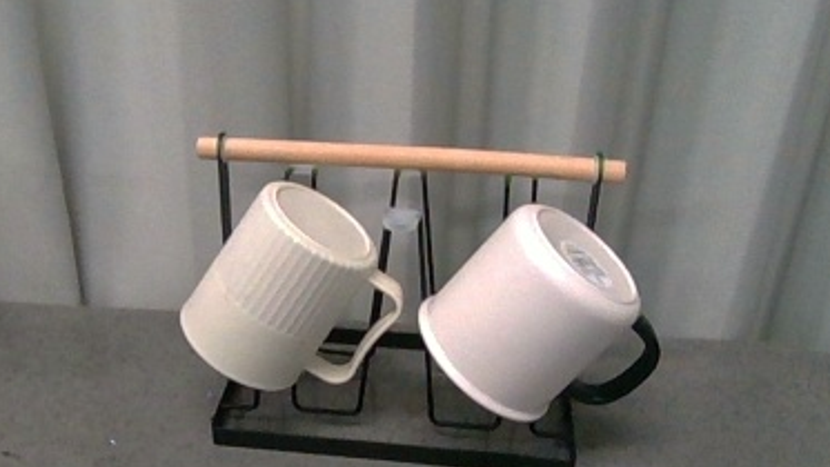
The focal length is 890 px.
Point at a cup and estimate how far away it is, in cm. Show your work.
Pixel: (292, 265)
Opposite edges: (241, 384), (353, 218)
Size in pixels = sqrt((353 - 241)**2 + (384 - 218)**2) = 200 px
Real size ~ 11.5 cm
Depth = focal length * real size / size in pixels = 890 * 11.5 / 200 = 51.2 cm
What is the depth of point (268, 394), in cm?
59.6
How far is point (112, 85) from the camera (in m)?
0.624
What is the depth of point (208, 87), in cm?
60.6
